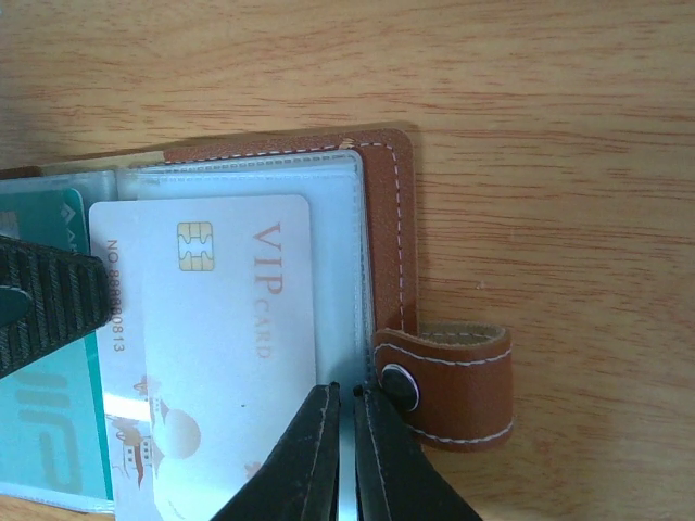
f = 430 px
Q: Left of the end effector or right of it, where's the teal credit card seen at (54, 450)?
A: Left
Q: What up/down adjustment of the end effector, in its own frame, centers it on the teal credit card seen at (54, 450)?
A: 2.8 cm down
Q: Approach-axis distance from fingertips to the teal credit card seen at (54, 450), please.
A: 1.0 cm
